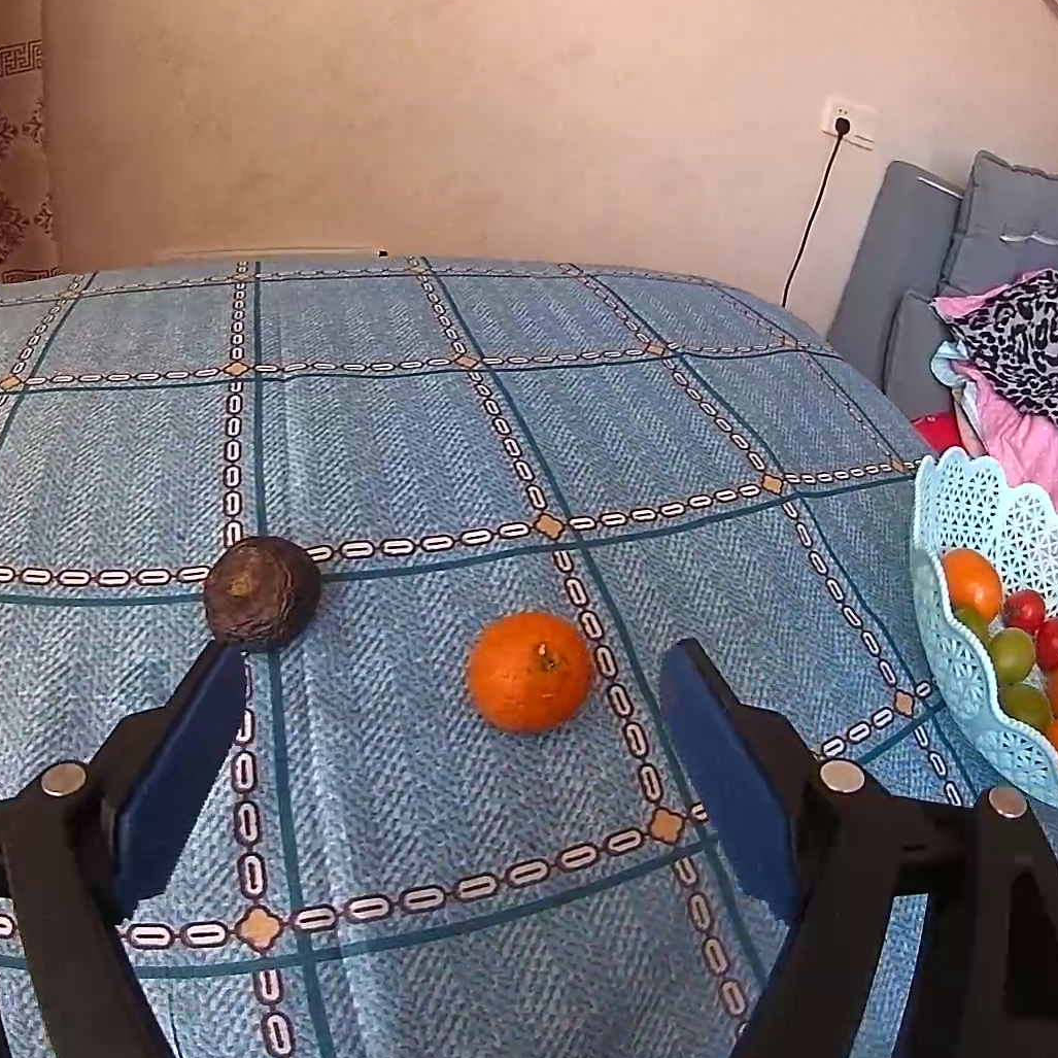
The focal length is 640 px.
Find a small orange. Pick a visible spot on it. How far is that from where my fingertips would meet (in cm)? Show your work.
Where the fingertips would meet: at (445, 649), depth ≈ 13.1 cm
Small orange: at (532, 661), depth ≈ 18.2 cm
Forward = object depth - fingertip depth = 18.2 - 13.1 = 5.1 cm
Right of the fingertips ≈ 2.6 cm
Down from the fingertips ≈ 1.8 cm
Straight-line distance = sqrt(forward^2 + right^2 + down^2) = sqrt(5.1^2 + 2.6^2 + 1.8^2) = 6.0 cm
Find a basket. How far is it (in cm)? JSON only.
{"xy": [966, 503], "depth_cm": 26.0}
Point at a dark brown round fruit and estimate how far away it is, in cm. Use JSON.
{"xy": [262, 591], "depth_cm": 19.6}
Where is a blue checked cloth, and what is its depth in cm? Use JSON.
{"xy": [416, 926], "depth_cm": 14.3}
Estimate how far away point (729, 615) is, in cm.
23.7
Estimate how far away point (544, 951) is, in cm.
14.1
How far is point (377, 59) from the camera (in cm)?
84.1
